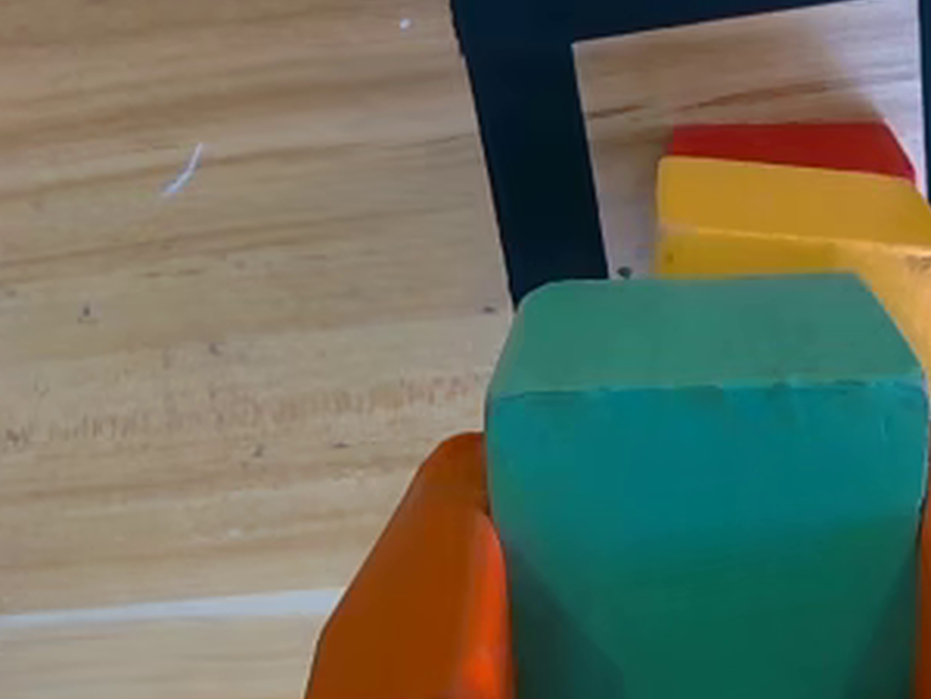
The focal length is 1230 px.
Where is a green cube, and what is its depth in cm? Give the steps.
Position in the image: (709, 548)
Endpoints: (496, 523), (921, 515)
Apparent size = √((921 - 496)² + (523 - 515)²) = 425 px
Physical size ≈ 4.2 cm
Depth = focal length · physical size / apparent size = 1230 · 4.2 / 425 = 12.2 cm
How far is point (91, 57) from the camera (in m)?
0.23
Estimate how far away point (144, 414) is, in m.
0.26
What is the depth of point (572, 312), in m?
0.14
